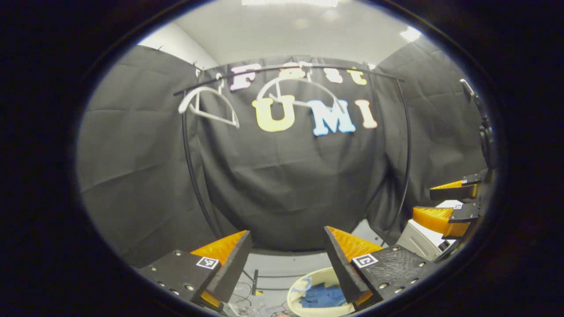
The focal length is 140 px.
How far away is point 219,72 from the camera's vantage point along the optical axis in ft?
3.12

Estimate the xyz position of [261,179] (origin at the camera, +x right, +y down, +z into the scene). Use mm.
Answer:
(-144, 154, 942)

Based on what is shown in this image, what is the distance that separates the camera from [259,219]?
3.126ft

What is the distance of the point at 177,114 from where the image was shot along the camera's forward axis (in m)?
0.76

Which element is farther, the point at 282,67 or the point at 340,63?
the point at 340,63

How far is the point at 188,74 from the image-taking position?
82.6 cm

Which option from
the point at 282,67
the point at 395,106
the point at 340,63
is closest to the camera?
the point at 282,67

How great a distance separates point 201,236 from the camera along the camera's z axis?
0.70 meters

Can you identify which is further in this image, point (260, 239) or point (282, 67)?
point (260, 239)

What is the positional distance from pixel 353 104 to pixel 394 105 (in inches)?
15.64

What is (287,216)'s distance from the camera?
960mm

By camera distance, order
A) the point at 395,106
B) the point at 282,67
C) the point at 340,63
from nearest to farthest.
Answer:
the point at 282,67 < the point at 395,106 < the point at 340,63

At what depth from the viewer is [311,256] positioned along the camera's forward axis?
3.017 feet

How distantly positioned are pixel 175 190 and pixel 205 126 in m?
0.57

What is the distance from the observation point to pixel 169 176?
659mm

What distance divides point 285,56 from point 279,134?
3.055 feet

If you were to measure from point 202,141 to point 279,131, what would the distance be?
0.59m

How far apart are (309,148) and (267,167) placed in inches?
12.94

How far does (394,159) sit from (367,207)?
596mm

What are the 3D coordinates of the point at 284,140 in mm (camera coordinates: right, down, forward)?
(19, -152, 970)

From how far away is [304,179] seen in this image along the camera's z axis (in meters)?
0.95

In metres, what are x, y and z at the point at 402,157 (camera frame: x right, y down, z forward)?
(0.949, -0.015, 0.815)

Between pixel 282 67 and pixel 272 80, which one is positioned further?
pixel 272 80
